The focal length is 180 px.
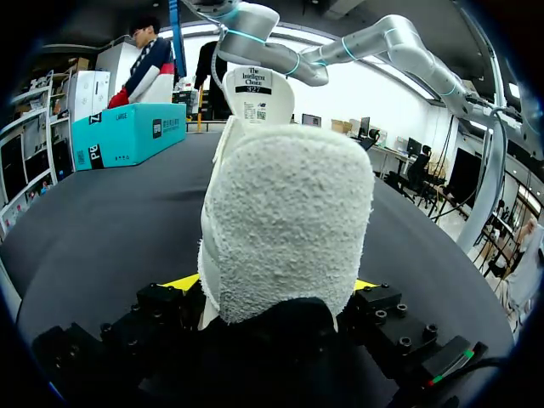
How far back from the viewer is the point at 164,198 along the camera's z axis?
229mm

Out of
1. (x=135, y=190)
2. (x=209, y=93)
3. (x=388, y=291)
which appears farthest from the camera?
(x=209, y=93)

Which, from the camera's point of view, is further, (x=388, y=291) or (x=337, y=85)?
(x=337, y=85)

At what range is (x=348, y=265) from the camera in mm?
59

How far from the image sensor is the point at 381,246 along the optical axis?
0.193 m

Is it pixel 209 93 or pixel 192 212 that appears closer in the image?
pixel 192 212

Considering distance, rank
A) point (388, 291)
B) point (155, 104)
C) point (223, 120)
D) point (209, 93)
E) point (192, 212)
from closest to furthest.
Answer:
point (388, 291)
point (192, 212)
point (155, 104)
point (209, 93)
point (223, 120)

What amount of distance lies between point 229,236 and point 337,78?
12.214 ft

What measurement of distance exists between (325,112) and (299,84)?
0.704 m

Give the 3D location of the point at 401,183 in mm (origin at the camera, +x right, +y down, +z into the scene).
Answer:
(2234, -431, 2437)

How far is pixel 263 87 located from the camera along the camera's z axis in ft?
0.423

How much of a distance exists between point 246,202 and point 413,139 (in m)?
4.822

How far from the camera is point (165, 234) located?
167 mm

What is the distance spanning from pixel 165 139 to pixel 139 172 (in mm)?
233

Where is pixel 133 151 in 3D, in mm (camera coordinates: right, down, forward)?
(-328, -137, 325)

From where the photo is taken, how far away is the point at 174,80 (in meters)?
1.749

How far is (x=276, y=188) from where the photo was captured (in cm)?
5.0

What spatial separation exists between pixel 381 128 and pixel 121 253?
14.093 feet

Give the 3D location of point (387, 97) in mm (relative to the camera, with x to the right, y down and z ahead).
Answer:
(2555, -2429, 2732)

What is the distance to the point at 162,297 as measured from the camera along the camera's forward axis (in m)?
0.061

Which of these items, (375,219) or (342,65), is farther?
(342,65)

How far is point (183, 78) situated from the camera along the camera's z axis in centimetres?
229.6

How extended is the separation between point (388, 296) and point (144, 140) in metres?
0.526
